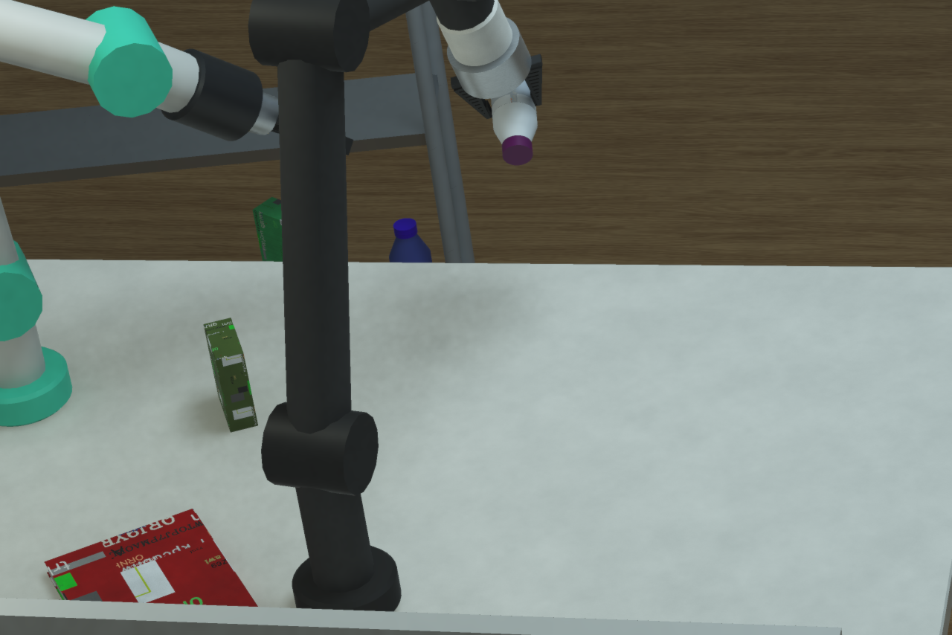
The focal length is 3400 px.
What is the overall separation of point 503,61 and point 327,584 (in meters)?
0.55

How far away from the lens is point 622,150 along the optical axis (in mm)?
5404

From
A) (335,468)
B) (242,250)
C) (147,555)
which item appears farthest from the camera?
(242,250)

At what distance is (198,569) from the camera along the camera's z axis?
3187 millimetres

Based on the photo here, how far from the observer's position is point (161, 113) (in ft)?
14.41

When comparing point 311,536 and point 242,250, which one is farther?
point 242,250

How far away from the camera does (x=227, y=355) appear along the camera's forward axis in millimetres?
3348

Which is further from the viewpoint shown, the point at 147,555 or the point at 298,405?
the point at 147,555

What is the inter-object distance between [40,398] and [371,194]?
6.528ft

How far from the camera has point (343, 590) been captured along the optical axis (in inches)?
121.72

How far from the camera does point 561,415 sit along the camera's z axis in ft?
10.97

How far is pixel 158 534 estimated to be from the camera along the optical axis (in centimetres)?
324.1

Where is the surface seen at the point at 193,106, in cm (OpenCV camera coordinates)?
(-27.5, -20.6, 330.9)

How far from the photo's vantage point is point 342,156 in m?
2.95

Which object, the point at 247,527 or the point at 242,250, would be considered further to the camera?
the point at 242,250

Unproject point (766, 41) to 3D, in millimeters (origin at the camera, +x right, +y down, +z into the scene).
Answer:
(482, -459, 5640)

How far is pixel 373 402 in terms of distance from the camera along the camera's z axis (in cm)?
340.6

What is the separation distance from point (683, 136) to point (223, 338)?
2.15 m

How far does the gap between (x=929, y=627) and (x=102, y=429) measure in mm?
904

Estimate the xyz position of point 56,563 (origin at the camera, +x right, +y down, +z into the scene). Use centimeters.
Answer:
(-39.8, 23.3, 322.4)

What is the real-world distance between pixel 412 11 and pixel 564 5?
5.597 ft

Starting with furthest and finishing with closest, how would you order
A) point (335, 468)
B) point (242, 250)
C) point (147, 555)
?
point (242, 250) > point (147, 555) > point (335, 468)

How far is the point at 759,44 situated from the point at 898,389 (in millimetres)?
2387
